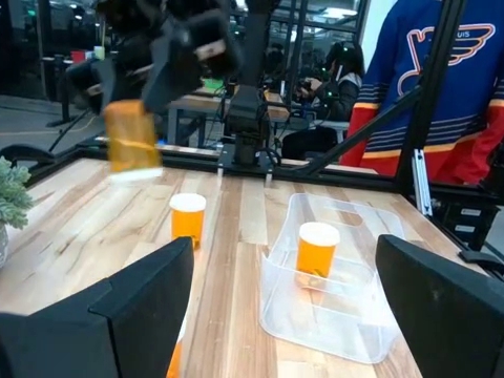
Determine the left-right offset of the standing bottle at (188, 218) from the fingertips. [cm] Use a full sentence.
With respect to the gripper tips, the lateral displacement of the standing bottle at (188, 218) is 10.1 centimetres left.

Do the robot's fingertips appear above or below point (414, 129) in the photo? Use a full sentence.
The robot's fingertips appear below point (414, 129) in the photo.

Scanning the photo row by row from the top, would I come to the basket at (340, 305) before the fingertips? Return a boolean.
False.

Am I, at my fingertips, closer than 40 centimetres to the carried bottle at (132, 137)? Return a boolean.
True

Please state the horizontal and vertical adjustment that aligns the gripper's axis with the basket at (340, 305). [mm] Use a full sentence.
It's 83 millimetres right and 195 millimetres down in the gripper's frame.

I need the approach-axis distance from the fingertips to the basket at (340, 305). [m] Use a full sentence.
To be level with the basket at (340, 305), the gripper must still advance 0.222 metres.

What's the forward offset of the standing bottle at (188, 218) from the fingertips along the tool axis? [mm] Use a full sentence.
Looking down the gripper's axis, the fingertips are behind the standing bottle at (188, 218) by 305 millimetres.

